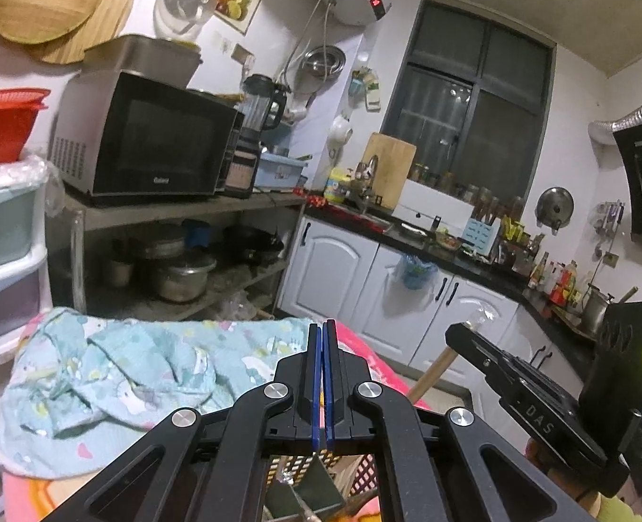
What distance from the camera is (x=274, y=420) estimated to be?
0.231ft

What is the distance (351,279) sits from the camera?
1.520 m

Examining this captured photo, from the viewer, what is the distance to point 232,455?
5.2 centimetres

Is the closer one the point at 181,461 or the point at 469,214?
the point at 181,461

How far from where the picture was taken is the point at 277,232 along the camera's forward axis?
1.583 meters

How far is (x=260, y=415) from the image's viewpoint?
6.7 cm

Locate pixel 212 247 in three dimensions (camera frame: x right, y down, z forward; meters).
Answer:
(-0.538, -0.066, 1.380)

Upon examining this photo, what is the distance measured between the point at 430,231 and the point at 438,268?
558 mm

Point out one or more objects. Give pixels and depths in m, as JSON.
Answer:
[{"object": "light blue patterned cloth", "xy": [117, 370], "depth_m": 0.360}]

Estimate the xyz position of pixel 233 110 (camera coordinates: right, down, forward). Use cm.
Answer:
(-23.9, -41.4, 70.2)

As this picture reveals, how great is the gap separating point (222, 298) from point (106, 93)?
0.821 metres

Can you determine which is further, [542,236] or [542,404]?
[542,236]

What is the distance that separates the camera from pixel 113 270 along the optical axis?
75.6cm

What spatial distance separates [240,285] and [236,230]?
400 mm

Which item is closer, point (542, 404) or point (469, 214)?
point (542, 404)

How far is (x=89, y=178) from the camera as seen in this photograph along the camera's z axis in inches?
16.98

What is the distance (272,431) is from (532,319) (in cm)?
143.7

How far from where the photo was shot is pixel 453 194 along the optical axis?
1.799 metres
